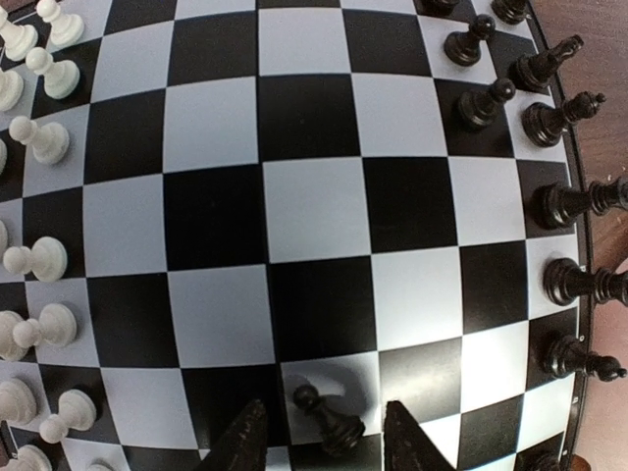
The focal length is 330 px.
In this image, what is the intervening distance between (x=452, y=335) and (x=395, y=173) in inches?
2.32

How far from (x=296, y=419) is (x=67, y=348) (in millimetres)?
86

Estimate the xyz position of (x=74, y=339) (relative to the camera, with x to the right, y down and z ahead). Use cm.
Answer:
(-8.8, 3.3, 9.0)

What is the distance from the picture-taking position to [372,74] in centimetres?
10.6

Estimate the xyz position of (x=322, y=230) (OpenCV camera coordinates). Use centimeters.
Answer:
(0.0, -0.5, 10.2)

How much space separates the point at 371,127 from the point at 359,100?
0.010 m

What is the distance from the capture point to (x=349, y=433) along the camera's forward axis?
0.088 metres

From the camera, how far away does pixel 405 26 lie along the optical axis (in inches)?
4.26

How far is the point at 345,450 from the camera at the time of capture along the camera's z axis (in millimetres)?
66

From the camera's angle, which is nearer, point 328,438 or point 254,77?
point 328,438

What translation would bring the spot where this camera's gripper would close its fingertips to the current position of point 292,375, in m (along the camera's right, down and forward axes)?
(-0.011, -0.011, 0.006)

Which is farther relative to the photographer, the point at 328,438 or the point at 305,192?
the point at 305,192

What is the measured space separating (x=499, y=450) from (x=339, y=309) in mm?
98

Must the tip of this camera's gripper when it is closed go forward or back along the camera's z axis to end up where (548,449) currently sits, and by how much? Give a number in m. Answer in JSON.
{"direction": "forward", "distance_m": 0.019}

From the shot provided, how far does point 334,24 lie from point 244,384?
131 millimetres

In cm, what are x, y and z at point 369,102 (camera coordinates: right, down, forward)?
(1.6, -4.9, 10.5)

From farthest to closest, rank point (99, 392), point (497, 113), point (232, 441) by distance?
point (497, 113)
point (99, 392)
point (232, 441)

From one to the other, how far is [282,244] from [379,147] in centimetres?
4.5

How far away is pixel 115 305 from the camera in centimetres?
9.3

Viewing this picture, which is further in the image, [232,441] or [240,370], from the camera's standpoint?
[240,370]

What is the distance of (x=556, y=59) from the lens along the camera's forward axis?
0.092m

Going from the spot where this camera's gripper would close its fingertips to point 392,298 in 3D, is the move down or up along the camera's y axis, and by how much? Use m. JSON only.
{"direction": "up", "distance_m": 0.036}

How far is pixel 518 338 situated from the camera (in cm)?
11.0

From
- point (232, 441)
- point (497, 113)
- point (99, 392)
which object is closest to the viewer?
point (232, 441)

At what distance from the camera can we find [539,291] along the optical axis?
0.111 m

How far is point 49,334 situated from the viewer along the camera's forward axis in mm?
80

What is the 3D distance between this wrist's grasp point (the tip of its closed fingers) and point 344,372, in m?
0.016
